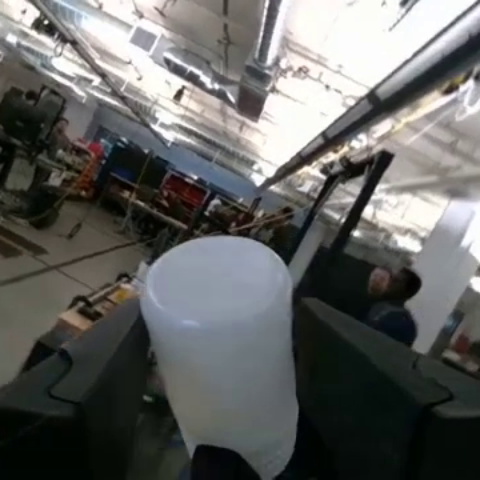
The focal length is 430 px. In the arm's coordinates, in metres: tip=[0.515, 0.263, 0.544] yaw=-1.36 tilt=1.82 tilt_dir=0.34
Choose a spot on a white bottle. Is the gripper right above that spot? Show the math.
White bottle: pixel (218, 315)
Spot straight below the gripper: (184, 413)
Offset right in the picture ~ -0.007 m (measured in the arm's xy plane; from this camera angle, the point appears right of the landing spot)
Offset up in the picture ~ -0.023 m (measured in the arm's xy plane; from this camera angle, the point appears above the landing spot)
Picture right, in the arm's axes = (cos(yaw), sin(yaw)) = (cos(-1.36), sin(-1.36)) = (0.209, -0.978)
Picture up, in the arm's axes = (-sin(yaw), cos(yaw)) = (0.978, 0.209)
Move = offset right * picture right + offset up * picture up = -0.007 * (0.209, -0.978) + (-0.023) * (0.978, 0.209) = (-0.024, 0.002) m
New position = tip + move = (0.515, 0.263) + (-0.024, 0.002) = (0.491, 0.265) m
Length of the move = sqrt((-0.024)**2 + 0.002**2) = 0.024 m
Lined up (within 0.02 m)? 0.024 >= 0.02, so no
